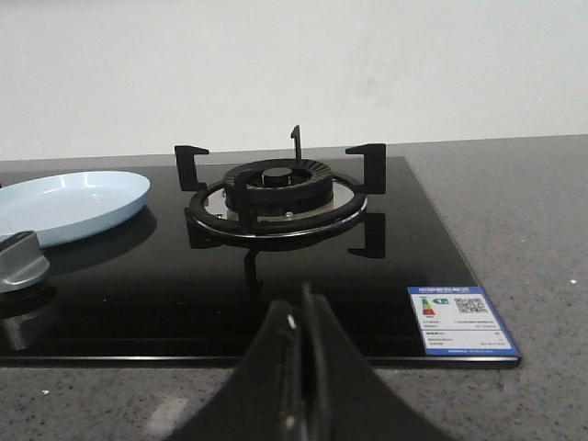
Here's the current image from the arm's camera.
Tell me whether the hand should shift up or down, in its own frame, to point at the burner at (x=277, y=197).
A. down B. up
A
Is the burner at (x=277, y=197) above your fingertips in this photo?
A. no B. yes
B
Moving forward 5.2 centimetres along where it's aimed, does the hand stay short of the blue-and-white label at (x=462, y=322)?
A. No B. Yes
B
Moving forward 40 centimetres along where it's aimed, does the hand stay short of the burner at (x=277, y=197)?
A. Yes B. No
B
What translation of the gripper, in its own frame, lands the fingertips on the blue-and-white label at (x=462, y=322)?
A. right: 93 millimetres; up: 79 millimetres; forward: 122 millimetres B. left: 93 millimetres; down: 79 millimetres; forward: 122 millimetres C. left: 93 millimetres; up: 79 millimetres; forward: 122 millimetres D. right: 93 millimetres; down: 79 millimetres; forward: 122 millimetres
D
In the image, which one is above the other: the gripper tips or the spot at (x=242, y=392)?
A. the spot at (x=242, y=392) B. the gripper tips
B
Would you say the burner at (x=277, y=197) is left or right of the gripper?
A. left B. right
A
